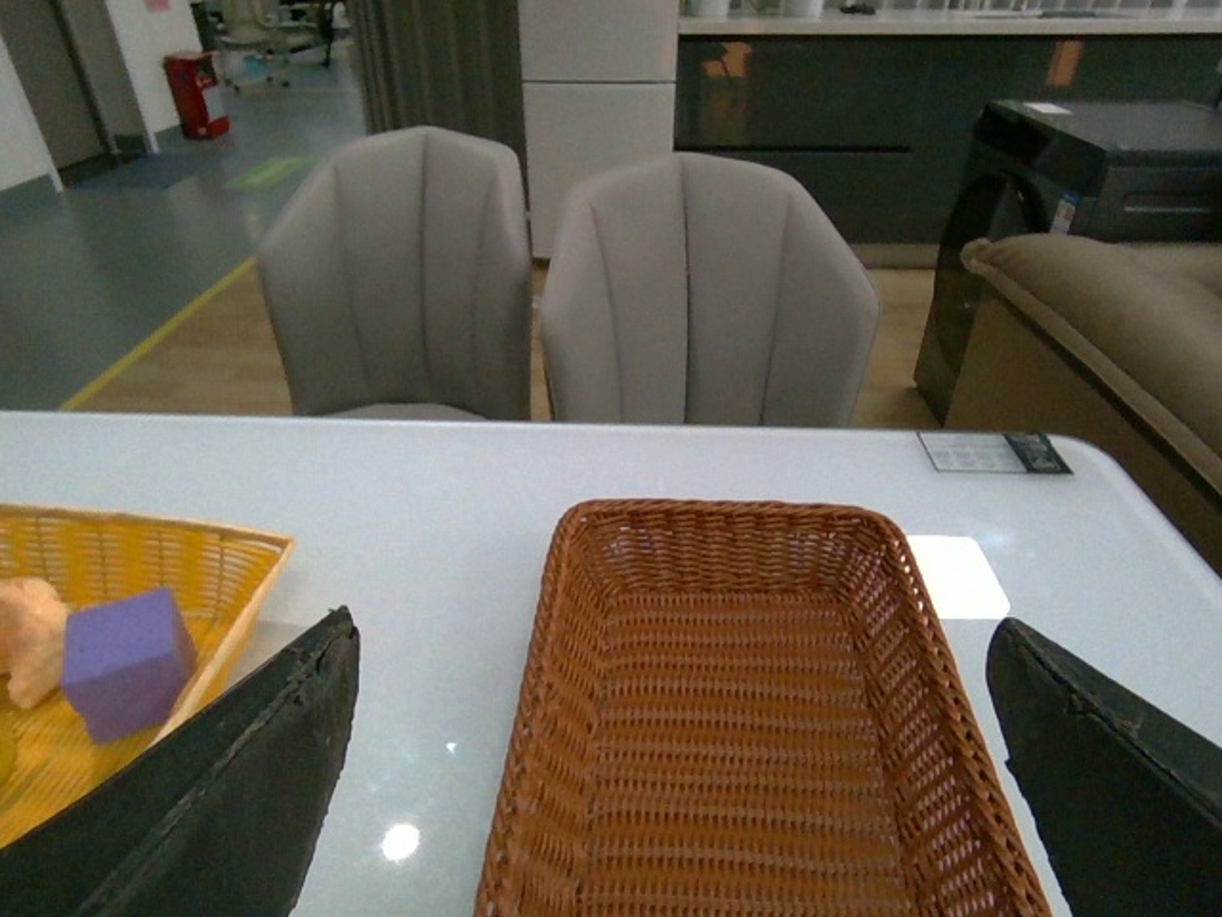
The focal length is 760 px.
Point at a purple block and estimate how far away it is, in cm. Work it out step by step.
Location: (128, 650)
Endpoints: (104, 604), (148, 724)
Span in the image = √((148 - 104)² + (724 - 604)²) = 128 px
True span ≈ 8.1 cm
Distance = focal length · true span / span in the image = 760 · 8.1 / 128 = 48.1 cm
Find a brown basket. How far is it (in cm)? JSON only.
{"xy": [745, 736], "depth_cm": 48.1}
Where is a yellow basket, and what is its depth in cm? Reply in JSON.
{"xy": [100, 558], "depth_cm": 55.6}
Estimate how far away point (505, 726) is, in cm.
49.1
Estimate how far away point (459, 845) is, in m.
0.424
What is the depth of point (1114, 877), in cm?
7.8
